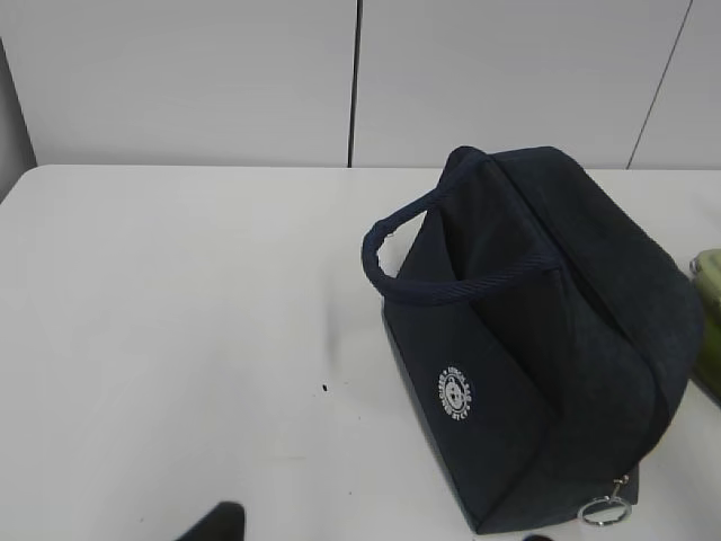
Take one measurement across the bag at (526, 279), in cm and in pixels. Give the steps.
True size ≈ 25.7 cm
Edge pixels: (473, 147), (624, 518)
Size in the image = √((624 − 473)² + (518 − 147)²) = 401 px
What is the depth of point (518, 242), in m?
0.315
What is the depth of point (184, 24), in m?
0.551
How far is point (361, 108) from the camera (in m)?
0.630
